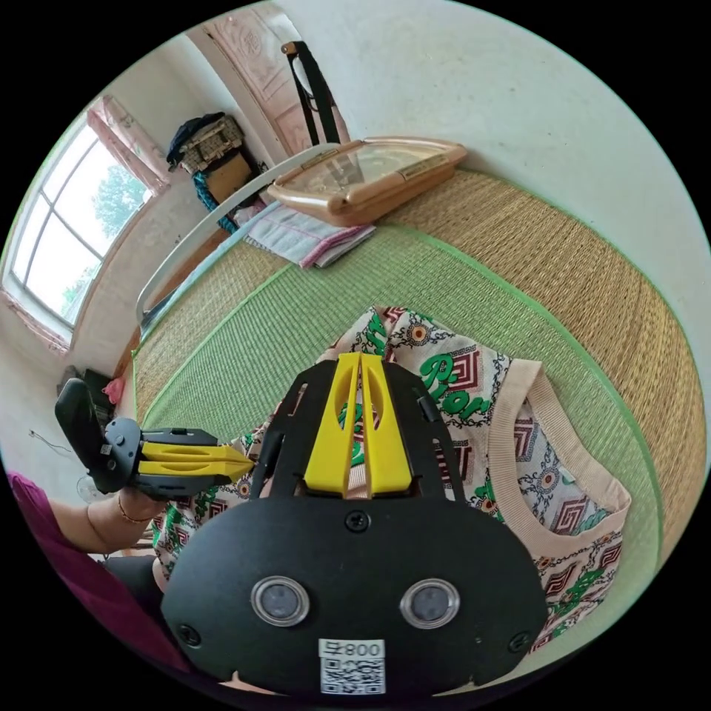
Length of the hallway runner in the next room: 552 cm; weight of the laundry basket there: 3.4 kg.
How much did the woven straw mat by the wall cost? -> Can't tell from the photo
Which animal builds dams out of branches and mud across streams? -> The beaver
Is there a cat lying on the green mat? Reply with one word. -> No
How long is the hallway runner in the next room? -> The hallway runner is 552 cm long.
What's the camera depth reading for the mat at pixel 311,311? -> About 282mm
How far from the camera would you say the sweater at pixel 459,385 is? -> About 177mm
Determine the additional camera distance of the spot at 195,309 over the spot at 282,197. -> About 76mm
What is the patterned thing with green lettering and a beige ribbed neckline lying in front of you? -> A piece of clothing
